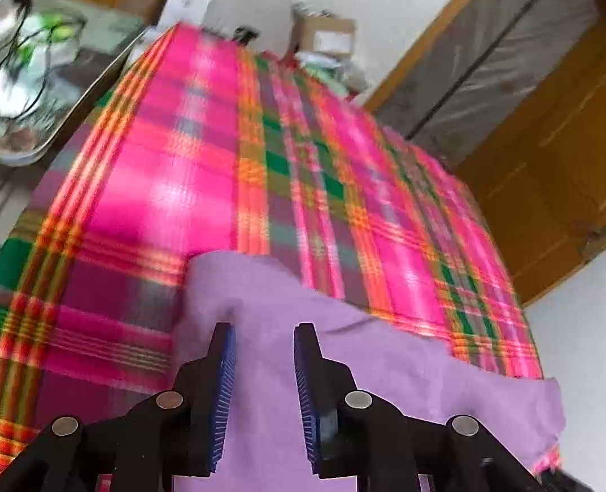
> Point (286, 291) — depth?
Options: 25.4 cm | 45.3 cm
25.4 cm
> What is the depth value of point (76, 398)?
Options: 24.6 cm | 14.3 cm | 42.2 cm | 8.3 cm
14.3 cm
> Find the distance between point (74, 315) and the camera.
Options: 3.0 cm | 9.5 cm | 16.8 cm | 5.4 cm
16.8 cm
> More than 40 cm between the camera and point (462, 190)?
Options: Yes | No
Yes
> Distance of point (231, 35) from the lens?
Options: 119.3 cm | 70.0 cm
119.3 cm
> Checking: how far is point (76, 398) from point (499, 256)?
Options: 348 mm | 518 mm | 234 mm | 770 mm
770 mm
